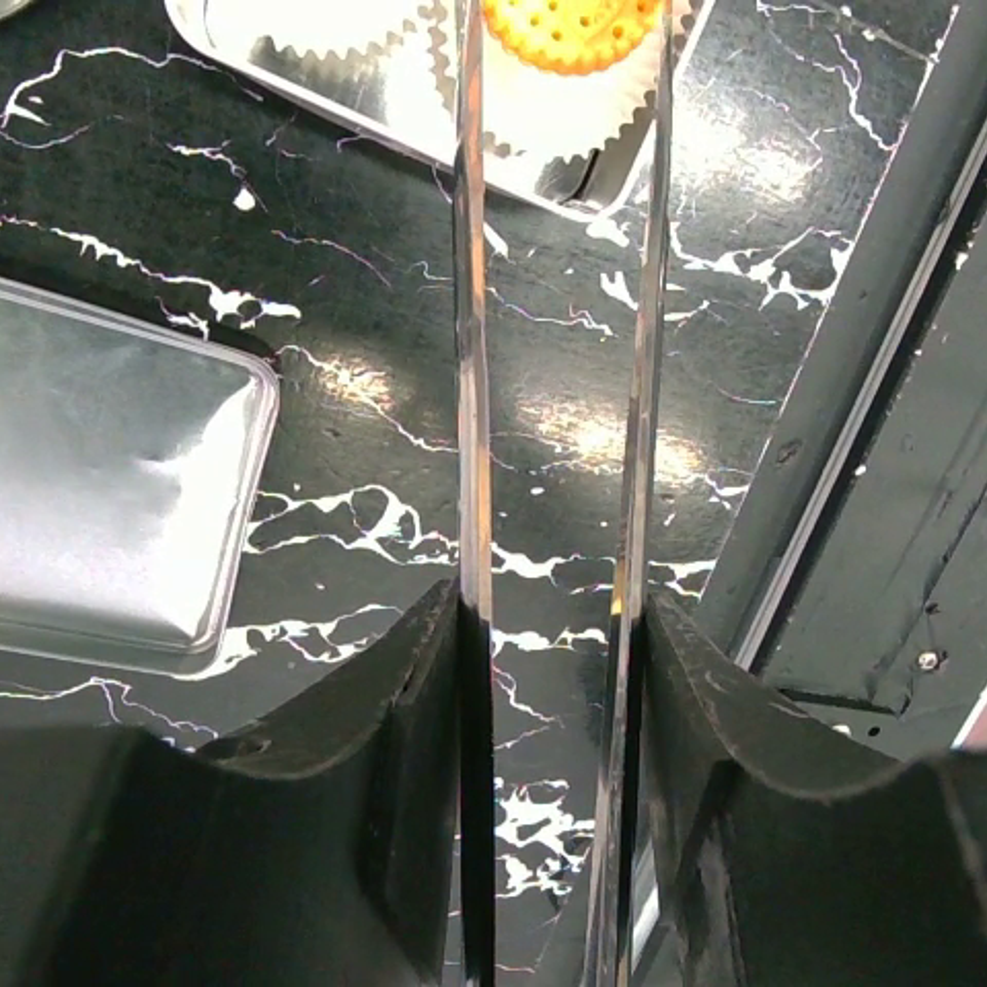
Question: Along the tool's pointing axis, how far past the tip is the paper cup @ <558, 122>?
Answer: 139 millimetres ahead.

